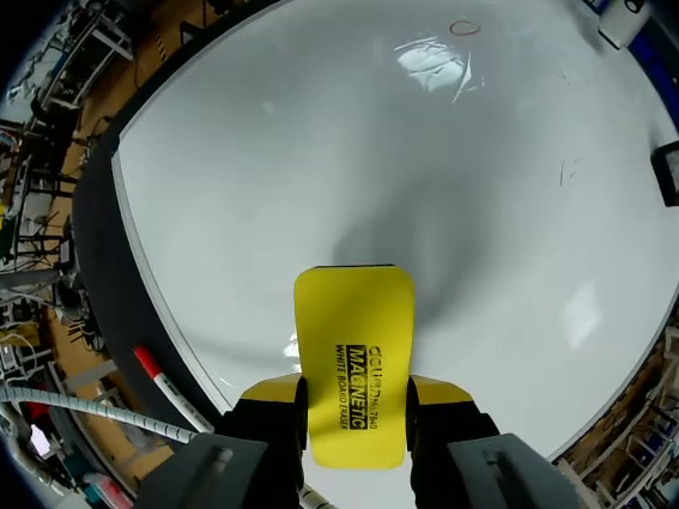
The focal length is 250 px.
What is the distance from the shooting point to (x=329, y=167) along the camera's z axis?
15.8cm

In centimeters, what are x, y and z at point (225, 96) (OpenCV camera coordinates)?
(-10.0, -13.7, 17.1)

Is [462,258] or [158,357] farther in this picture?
[158,357]

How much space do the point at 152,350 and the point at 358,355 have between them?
0.744 ft

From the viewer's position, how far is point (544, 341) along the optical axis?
5.37 inches

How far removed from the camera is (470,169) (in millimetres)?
145

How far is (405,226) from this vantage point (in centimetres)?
15.2

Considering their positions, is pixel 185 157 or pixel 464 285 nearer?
pixel 464 285

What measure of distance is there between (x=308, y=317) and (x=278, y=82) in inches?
7.15

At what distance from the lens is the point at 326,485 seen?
6.34 inches

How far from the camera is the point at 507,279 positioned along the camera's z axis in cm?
14.2

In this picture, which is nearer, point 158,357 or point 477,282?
point 477,282

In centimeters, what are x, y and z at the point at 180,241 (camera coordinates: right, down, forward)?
(-12.9, -1.2, 17.5)

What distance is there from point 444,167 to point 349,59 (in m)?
0.116

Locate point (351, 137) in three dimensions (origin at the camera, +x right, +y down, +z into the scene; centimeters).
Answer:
(0.7, -7.9, 15.6)

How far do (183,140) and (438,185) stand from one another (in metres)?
0.211

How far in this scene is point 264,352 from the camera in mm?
165

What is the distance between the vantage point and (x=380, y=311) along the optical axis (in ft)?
0.288

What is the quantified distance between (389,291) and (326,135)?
0.121 metres

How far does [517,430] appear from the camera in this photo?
137 millimetres

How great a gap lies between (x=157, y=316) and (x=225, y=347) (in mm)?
84
